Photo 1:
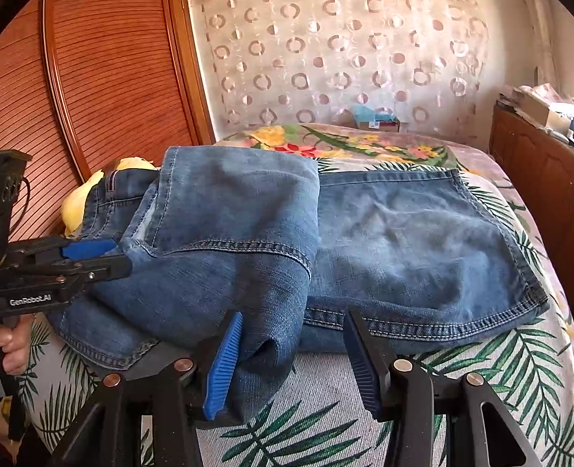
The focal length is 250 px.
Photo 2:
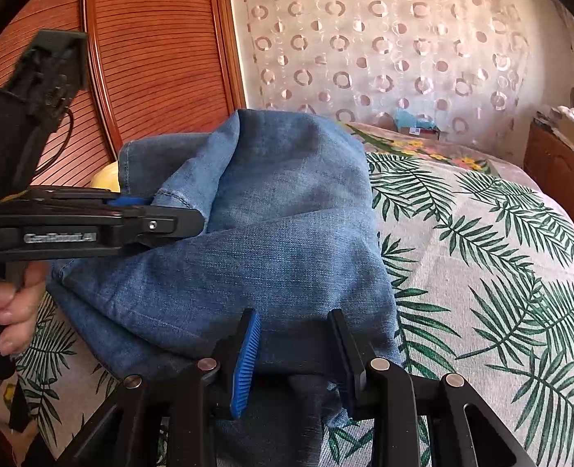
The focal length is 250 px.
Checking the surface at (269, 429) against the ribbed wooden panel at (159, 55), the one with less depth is the surface at (269, 429).
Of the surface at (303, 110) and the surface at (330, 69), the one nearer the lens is the surface at (330, 69).
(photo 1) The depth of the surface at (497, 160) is 53.3 in.
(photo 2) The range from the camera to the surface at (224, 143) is 7.4 in.
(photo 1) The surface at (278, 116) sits 77.1 in from the camera.
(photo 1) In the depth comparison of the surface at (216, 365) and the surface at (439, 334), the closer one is the surface at (216, 365).
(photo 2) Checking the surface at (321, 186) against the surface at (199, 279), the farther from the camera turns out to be the surface at (321, 186).
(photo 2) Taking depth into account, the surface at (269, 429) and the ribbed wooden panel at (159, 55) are 42.6 in apart.
